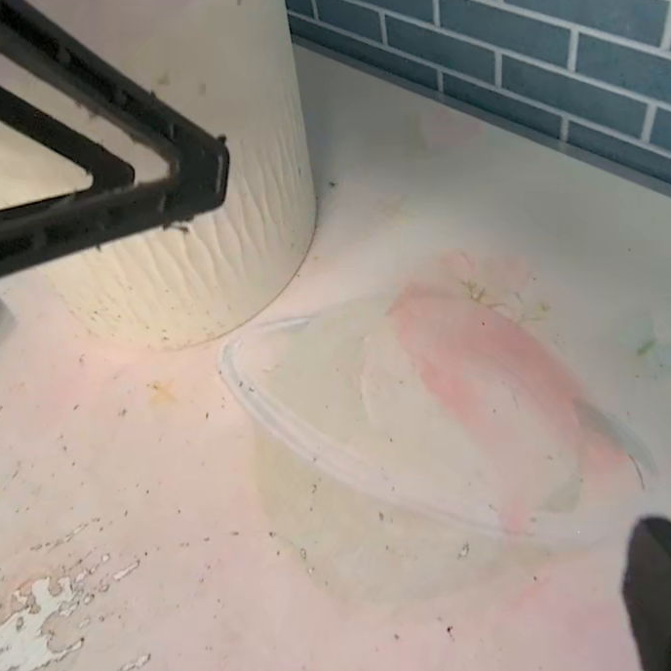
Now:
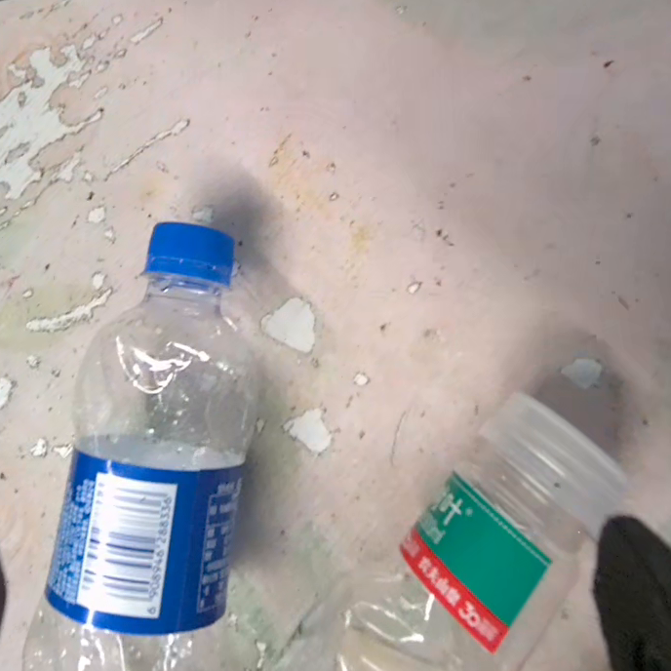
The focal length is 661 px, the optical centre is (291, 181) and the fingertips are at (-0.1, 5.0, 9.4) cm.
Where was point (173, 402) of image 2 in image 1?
out of view
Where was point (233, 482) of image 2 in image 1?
out of view
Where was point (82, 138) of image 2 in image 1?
[63, 666]
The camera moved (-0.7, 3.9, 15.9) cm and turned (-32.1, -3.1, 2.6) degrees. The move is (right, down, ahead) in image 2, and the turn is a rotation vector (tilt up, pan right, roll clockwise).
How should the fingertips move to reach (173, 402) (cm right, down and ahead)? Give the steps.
Match in image 1: out of view, so can't triangulate
Depth ≈ 20.2 cm
Right of the camera ≈ -3.6 cm
Down from the camera ≈ 6.3 cm
Offset = (right, down, depth) − fingertips = (-3.6, 6.3, 20.2) − (-0.1, 5.0, 9.4) = (-3.5, 1.3, 10.8) cm
Between the fingers? no
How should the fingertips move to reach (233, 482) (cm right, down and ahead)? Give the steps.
Match in image 1: out of view, so can't triangulate
Depth ≈ 21.2 cm
Right of the camera ≈ -1.9 cm
Down from the camera ≈ 9.0 cm
Offset = (right, down, depth) − fingertips = (-1.9, 9.0, 21.2) − (-0.1, 5.0, 9.4) = (-1.8, 4.0, 11.8) cm
Between the fingers? no
